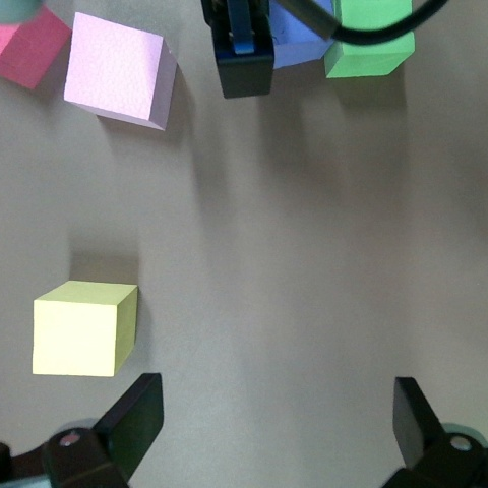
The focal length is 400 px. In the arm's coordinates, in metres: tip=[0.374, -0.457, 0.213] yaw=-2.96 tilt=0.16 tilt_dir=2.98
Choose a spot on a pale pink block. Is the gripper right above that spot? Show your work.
Pale pink block: at (19, 51)
Spot straight below the gripper: (258, 280)
Gap right in the image ≈ -0.169 m
Gap up in the image ≈ 0.191 m
Image right, in the arm's axes = (cos(yaw), sin(yaw)) = (cos(-2.96), sin(-2.96)) = (-0.984, -0.181)
Image up, in the arm's axes = (-sin(yaw), cos(yaw)) = (0.181, -0.984)
Move = gap right * image right + gap up * image up = -0.169 * (-0.984, -0.181) + 0.191 * (0.181, -0.984) = (0.201, -0.157) m
New position = tip + move = (0.374, -0.457) + (0.201, -0.157) = (0.575, -0.614) m
Length of the move = sqrt(0.201^2 + (-0.157)^2) = 0.255 m
Lined up (within 0.02 m)? 0.255 >= 0.02, so no
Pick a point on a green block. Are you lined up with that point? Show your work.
Green block: at (347, 60)
Spot straight below the gripper: (258, 280)
Gap right in the image ≈ 0.077 m
Gap up in the image ≈ 0.190 m
Image right, in the arm's axes = (cos(yaw), sin(yaw)) = (cos(-2.96), sin(-2.96)) = (-0.984, -0.181)
Image up, in the arm's axes = (-sin(yaw), cos(yaw)) = (0.181, -0.984)
Move = gap right * image right + gap up * image up = 0.077 * (-0.984, -0.181) + 0.190 * (0.181, -0.984) = (-0.041, -0.201) m
New position = tip + move = (0.374, -0.457) + (-0.041, -0.201) = (0.333, -0.658) m
Length of the move = sqrt((-0.041)^2 + (-0.201)^2) = 0.205 m
Lined up (within 0.02 m)? 0.205 >= 0.02, so no
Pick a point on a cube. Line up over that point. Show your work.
Cube: at (84, 319)
Spot straight below the gripper: (258, 280)
Gap right in the image ≈ -0.136 m
Gap up in the image ≈ -0.010 m
Image right, in the arm's axes = (cos(yaw), sin(yaw)) = (cos(-2.96), sin(-2.96)) = (-0.984, -0.181)
Image up, in the arm's axes = (-sin(yaw), cos(yaw)) = (0.181, -0.984)
Move = gap right * image right + gap up * image up = -0.136 * (-0.984, -0.181) + (-0.010) * (0.181, -0.984) = (0.132, 0.034) m
New position = tip + move = (0.374, -0.457) + (0.132, 0.034) = (0.506, -0.423) m
Length of the move = sqrt(0.132^2 + 0.034^2) = 0.136 m
Lined up already (within 0.02 m)? 0.136 >= 0.02, so no
